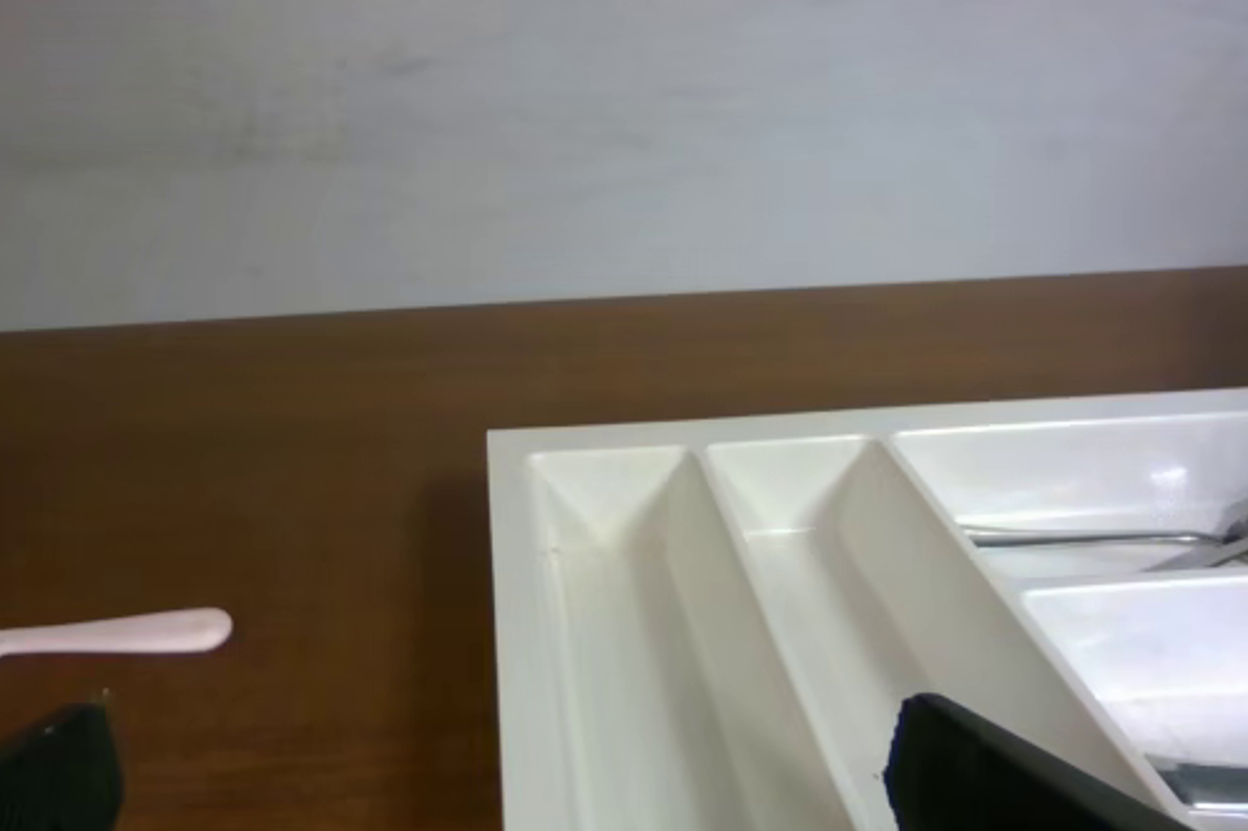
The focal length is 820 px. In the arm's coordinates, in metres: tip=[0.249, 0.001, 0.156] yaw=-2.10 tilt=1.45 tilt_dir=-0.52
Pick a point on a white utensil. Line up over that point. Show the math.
White utensil: pixel (192, 628)
Going straight down, the gripper lands: below the image
Offset right in the image ≈ -0.140 m
Offset up in the image ≈ 0.184 m
Image right, in the arm's axes = (cos(yaw), sin(yaw)) = (cos(-2.10), sin(-2.10)) = (-0.505, -0.863)
Image up, in the arm's axes = (-sin(yaw), cos(yaw)) = (0.863, -0.505)
Move = offset right × image right + offset up × image up = -0.140 × (-0.505, -0.863) + 0.184 × (0.863, -0.505) = (0.229, 0.028) m
Goal = tip + move = (0.249, 0.001) + (0.229, 0.028) = (0.478, 0.029) m
Length of the move = √(0.229² + 0.028²) = 0.231 m
Lined up before moving (within 0.02 m)? 0.231 ≥ 0.02, so no
